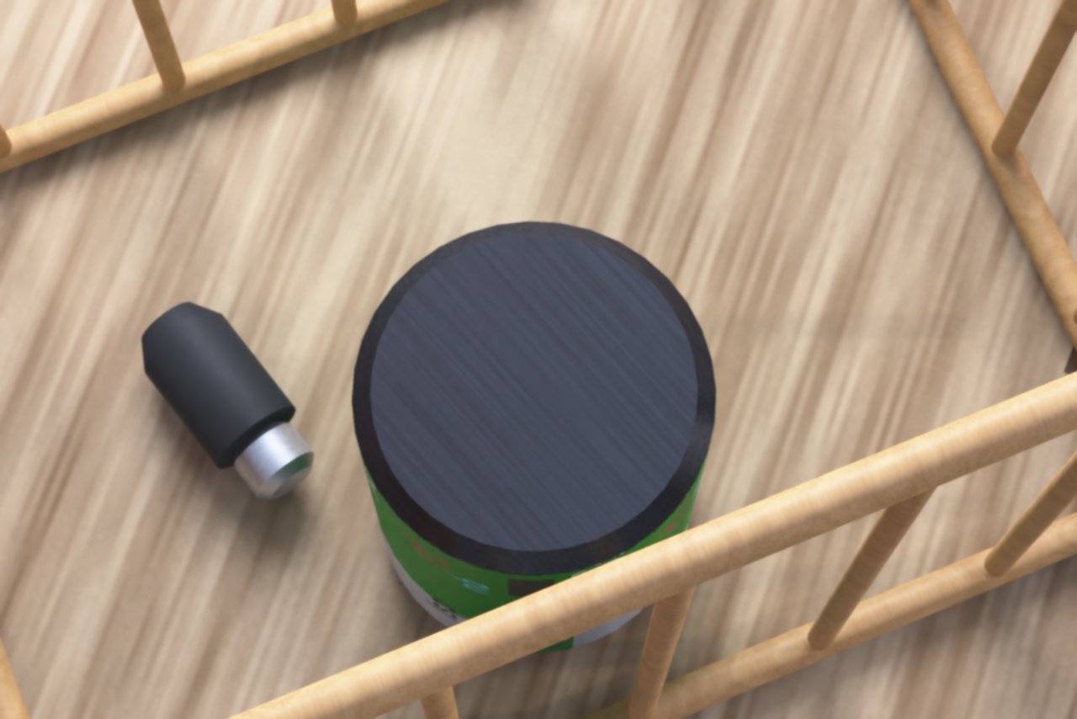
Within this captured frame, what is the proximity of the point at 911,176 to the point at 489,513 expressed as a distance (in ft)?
0.608

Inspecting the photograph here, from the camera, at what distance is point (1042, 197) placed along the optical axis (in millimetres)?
668

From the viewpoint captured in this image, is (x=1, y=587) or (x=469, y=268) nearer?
(x=469, y=268)

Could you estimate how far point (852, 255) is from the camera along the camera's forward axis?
0.672 m

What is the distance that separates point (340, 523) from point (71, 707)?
77mm

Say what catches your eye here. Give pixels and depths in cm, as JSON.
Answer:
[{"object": "plug", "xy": [225, 398], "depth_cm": 63.9}]

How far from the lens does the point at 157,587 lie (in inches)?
25.62

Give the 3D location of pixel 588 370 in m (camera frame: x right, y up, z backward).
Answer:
(0.010, -0.002, -0.551)

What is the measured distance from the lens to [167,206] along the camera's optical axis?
2.216 ft

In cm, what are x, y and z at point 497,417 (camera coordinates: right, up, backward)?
(-0.8, -1.2, -54.9)

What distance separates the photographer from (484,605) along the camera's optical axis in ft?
1.930

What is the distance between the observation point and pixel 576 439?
547 millimetres

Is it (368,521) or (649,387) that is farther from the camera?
(368,521)

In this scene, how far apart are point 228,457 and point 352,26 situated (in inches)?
4.48

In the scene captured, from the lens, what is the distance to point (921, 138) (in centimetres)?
68.0

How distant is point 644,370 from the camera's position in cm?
55.1

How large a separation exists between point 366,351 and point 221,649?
0.123m
